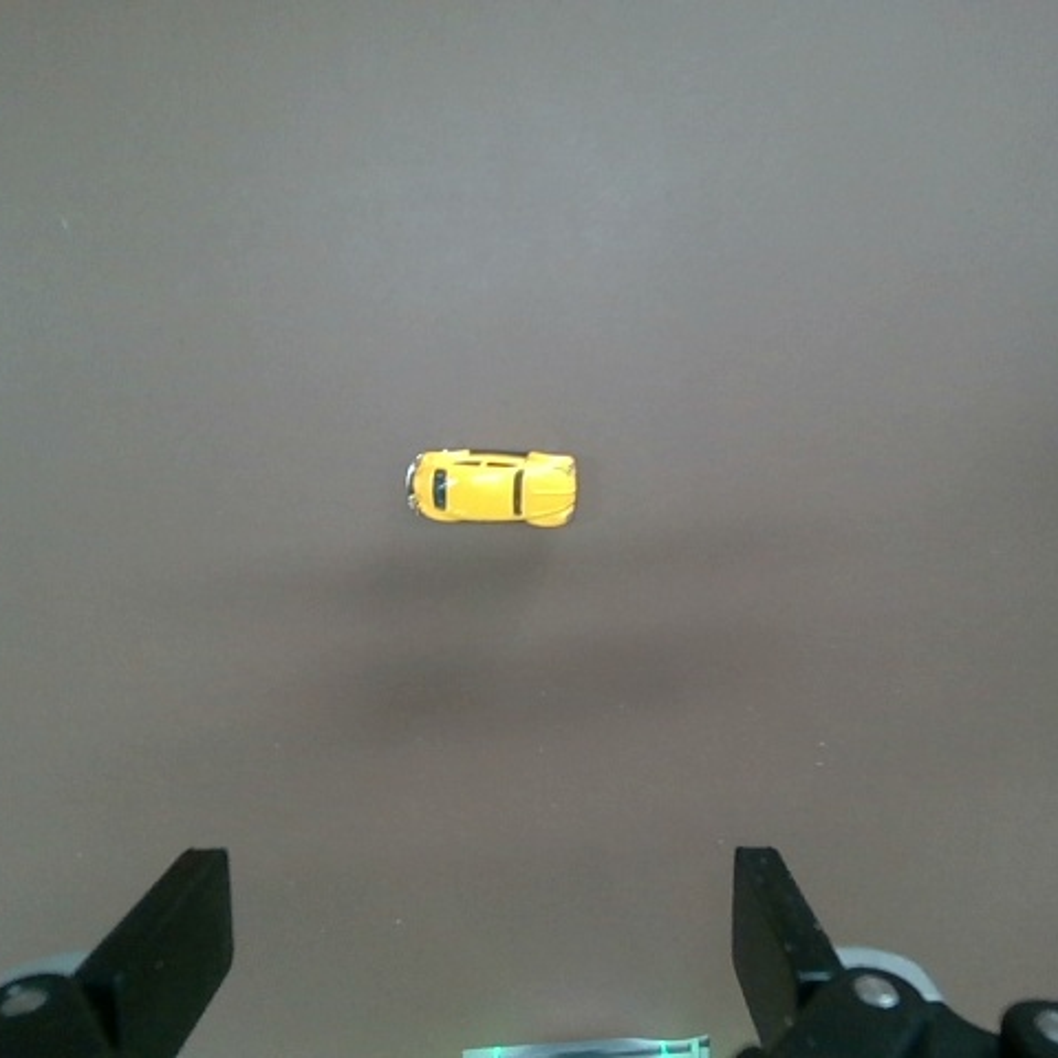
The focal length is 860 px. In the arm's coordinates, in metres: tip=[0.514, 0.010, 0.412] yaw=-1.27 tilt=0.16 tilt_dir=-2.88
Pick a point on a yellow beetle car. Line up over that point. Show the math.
Yellow beetle car: pixel (492, 488)
Where the gripper would land: (525, 486)
Gap right in the image ~ -0.021 m
Gap up in the image ~ 0.000 m
Image right, in the arm's axes = (cos(yaw), sin(yaw)) = (cos(-1.27), sin(-1.27)) = (0.296, -0.955)
Image up, in the arm's axes = (-sin(yaw), cos(yaw)) = (0.955, 0.296)
Move = gap right * image right + gap up * image up = -0.021 * (0.296, -0.955) + 0.000 * (0.955, 0.296) = (-0.006, 0.020) m
Target = tip + move = (0.514, 0.010) + (-0.006, 0.020) = (0.508, 0.030) m
Length of the move = sqrt((-0.006)**2 + 0.020**2) = 0.021 m
Lined up to begin with (within 0.02 m)? 0.021 >= 0.02, so no
